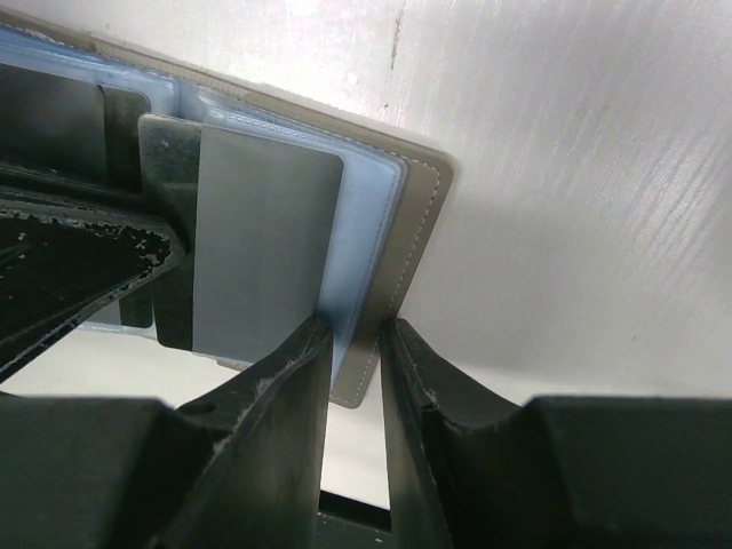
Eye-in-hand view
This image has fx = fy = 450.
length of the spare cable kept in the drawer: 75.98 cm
### The open grey-olive folding card holder at pixel (422, 211) left of the gripper?
No

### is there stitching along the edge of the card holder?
yes, there is

### Find the distance between the open grey-olive folding card holder at pixel (422, 211) and the camera.
Estimated at 126 mm.

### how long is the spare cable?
75.98 cm

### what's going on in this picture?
dark gripper fingers are at the edge of a stitched grey-brown card holder with clear bluish sleeves and dark cards, lying on a pale, scuffed surface.

